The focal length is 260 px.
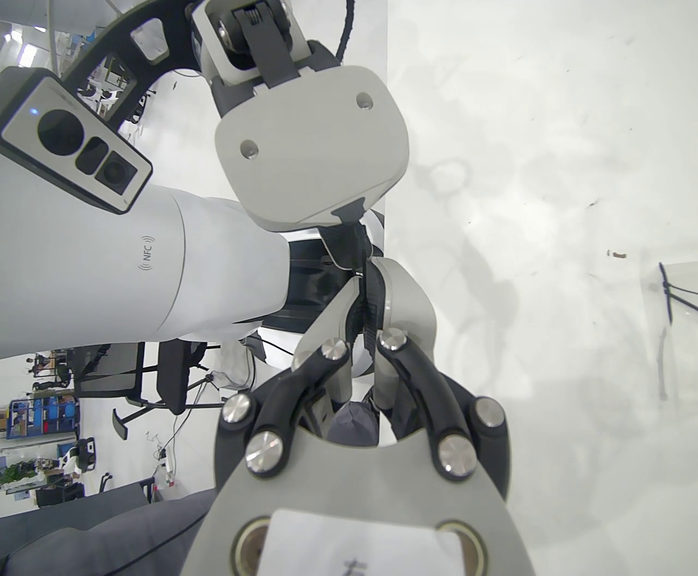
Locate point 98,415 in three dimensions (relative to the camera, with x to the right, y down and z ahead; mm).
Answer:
(-3786, 2037, 3567)

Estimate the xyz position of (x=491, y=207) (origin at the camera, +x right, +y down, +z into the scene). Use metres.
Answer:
(0.128, -0.066, 0.239)

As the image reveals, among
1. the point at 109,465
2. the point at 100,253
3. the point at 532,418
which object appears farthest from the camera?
the point at 109,465

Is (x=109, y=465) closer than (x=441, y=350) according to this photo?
No

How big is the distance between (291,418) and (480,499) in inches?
1.77

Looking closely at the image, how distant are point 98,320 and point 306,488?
1.065 feet

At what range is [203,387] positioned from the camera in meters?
1.968

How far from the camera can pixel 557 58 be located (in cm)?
21.6

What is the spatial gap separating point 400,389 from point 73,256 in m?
0.308

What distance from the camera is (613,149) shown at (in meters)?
0.187

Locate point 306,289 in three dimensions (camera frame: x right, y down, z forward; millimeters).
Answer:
(-144, 36, 843)

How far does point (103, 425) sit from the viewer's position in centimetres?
342.8

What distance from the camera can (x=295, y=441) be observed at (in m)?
0.063

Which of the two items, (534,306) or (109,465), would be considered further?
(109,465)

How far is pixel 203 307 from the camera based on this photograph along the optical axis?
32.8 cm

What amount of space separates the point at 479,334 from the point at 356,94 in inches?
8.47

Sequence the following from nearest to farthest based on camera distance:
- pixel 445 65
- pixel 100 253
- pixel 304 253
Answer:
pixel 100 253
pixel 445 65
pixel 304 253

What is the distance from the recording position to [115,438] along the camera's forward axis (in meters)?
3.125

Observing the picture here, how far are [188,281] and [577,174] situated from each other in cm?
39.8

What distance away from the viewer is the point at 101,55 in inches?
3.91

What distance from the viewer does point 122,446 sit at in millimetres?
2948

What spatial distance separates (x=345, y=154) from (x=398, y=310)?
5.9 centimetres
